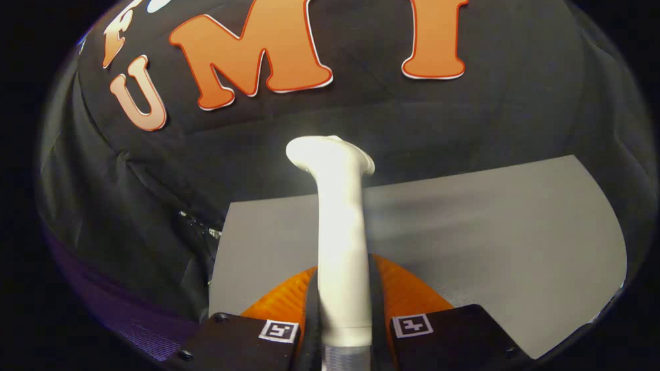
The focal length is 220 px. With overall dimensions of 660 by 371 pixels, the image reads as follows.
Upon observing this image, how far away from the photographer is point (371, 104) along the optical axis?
0.477m

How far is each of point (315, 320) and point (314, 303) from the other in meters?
0.014

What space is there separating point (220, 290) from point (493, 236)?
0.254 m

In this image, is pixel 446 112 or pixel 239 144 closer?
pixel 446 112

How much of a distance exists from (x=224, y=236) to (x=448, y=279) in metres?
0.215

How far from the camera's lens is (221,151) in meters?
0.596

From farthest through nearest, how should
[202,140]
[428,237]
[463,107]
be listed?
[202,140], [463,107], [428,237]

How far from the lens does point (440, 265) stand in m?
0.144

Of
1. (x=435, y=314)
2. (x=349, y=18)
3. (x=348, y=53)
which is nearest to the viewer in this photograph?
(x=435, y=314)

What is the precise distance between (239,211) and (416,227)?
18.3 cm

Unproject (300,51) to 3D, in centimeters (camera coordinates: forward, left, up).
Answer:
(37.1, 6.9, 32.3)

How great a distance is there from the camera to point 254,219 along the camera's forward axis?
0.214 meters

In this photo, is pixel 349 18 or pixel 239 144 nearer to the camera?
pixel 349 18

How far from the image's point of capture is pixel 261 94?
1.489ft

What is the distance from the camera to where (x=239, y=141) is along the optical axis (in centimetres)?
56.9

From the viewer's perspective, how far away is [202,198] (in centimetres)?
80.4

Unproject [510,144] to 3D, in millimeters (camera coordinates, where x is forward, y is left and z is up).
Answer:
(503, -577, 149)

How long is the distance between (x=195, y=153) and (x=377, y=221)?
656mm

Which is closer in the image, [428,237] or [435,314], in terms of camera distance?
[435,314]

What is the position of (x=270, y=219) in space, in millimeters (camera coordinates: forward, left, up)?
(212, 60, -39)

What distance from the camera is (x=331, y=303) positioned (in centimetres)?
9.3

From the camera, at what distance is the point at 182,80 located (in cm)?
39.6

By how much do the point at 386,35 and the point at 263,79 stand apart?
292 mm
